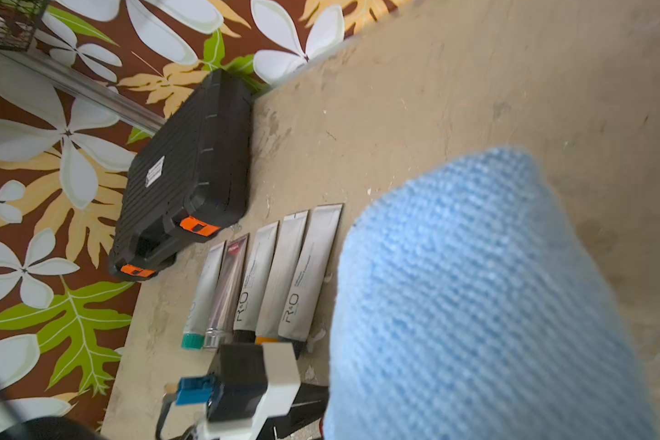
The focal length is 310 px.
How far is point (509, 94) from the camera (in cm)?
28.4
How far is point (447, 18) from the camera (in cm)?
35.5
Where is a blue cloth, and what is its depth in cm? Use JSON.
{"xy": [467, 357], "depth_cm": 4.6}
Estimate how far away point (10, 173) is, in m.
0.581
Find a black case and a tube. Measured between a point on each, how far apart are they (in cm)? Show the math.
Black case: at (184, 197), depth ~ 46.6 cm
Tube: at (233, 271), depth ~ 45.6 cm
Gap in the image plane ~ 13.0 cm
Depth gap = 46.6 - 45.6 = 1.0 cm
Distance = sqrt(gap in the image plane**2 + depth gap**2) = sqrt(13.0**2 + 1.0**2) = 13.0 cm
